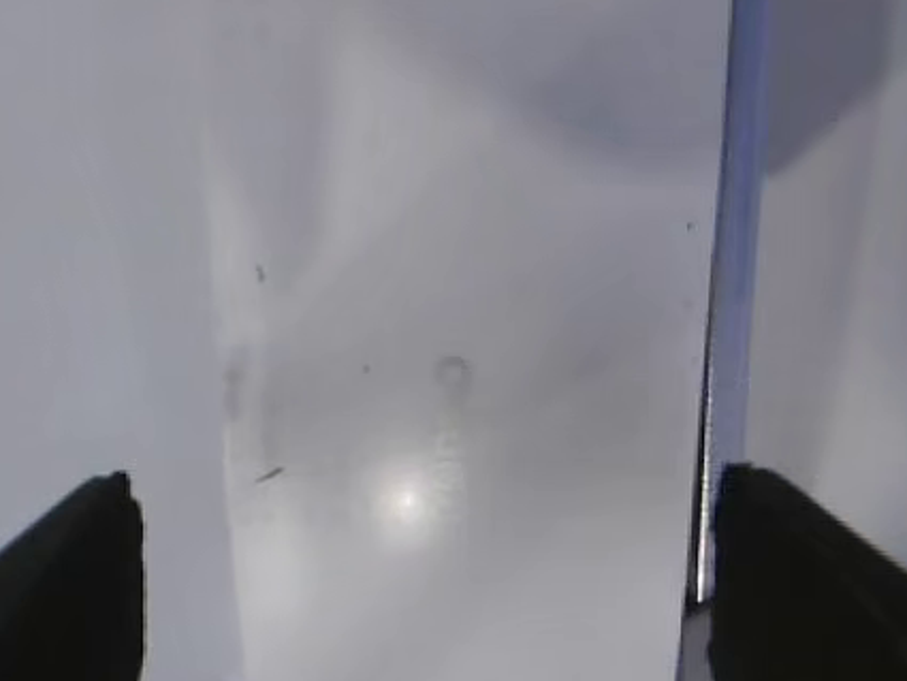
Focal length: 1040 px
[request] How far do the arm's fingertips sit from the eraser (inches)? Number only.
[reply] 1.3
